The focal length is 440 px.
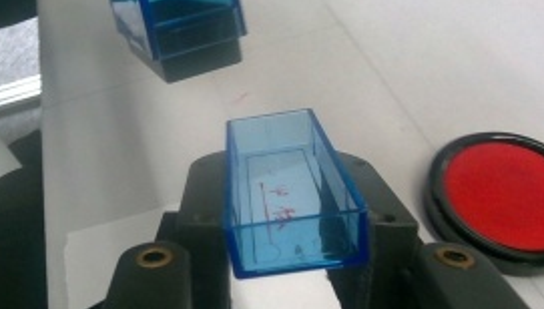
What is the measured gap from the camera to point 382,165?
223 millimetres

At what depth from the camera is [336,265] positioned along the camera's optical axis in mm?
77

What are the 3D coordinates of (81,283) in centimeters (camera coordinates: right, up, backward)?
(-8.7, -5.9, -19.0)

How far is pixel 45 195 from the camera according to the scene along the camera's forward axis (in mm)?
219

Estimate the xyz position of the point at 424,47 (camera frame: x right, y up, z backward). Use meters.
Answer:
(0.092, 0.065, -0.274)

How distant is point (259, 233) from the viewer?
77 millimetres

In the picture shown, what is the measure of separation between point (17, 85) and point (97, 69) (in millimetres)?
1167

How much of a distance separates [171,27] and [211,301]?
58 millimetres

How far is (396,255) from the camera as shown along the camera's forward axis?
3.01 inches

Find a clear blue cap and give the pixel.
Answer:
(294,193)

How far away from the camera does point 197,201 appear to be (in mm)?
85

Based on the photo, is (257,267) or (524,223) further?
(524,223)

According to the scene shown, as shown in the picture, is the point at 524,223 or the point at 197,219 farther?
the point at 524,223

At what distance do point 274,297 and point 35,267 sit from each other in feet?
0.387

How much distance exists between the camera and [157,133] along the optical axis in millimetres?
242

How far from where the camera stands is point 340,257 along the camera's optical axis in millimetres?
77

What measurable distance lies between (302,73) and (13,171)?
0.189m

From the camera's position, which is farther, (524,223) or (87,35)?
(87,35)
